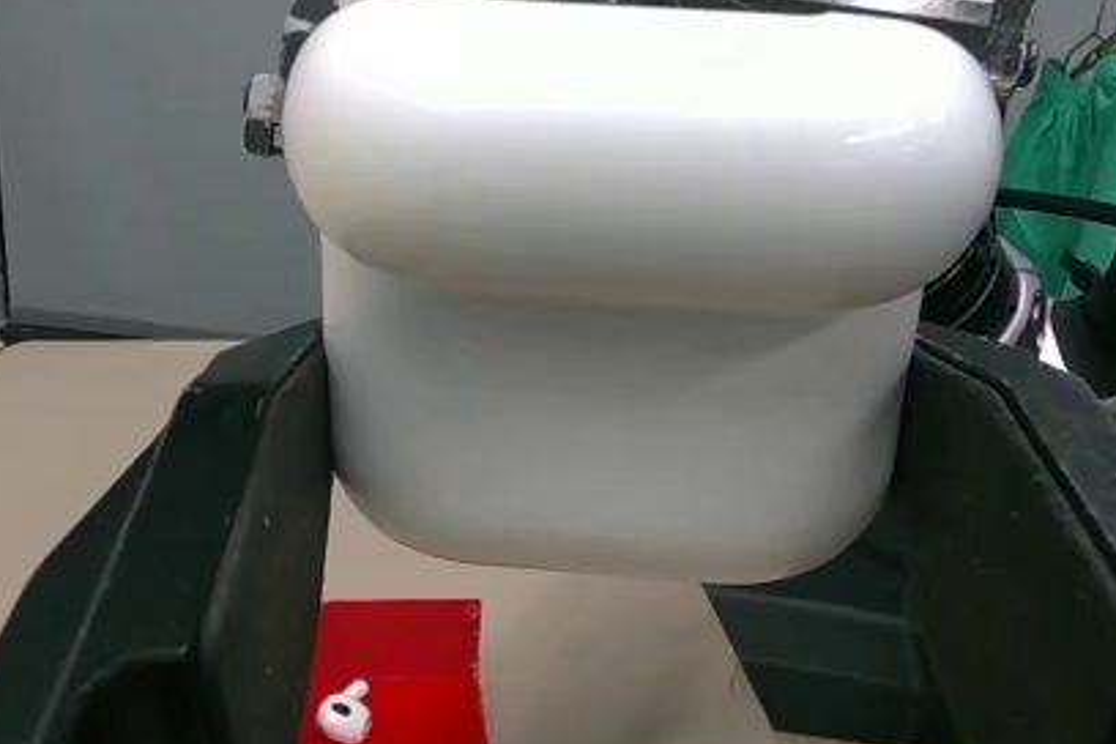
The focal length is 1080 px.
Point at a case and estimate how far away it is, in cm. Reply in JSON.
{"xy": [627, 296], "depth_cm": 7.8}
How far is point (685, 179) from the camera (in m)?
0.071
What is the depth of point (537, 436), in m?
0.090
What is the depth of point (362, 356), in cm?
9.1
